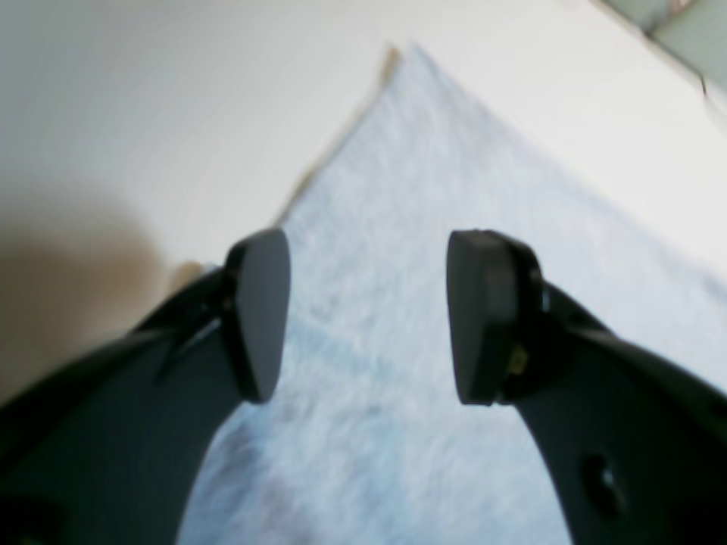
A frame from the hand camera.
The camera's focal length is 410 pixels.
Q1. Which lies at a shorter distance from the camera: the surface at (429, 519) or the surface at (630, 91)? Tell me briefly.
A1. Should be the surface at (429, 519).

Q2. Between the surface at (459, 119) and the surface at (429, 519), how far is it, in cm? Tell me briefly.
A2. Straight line: 24.7cm.

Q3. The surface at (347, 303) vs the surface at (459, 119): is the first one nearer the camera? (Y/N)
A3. Y.

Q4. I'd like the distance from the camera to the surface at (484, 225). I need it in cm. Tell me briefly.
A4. Roughly 25.7cm.

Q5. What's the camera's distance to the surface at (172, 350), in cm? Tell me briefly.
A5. I'd estimate 7.3cm.

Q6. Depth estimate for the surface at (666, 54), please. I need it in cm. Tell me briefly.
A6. The camera is 45.6cm from the surface at (666, 54).

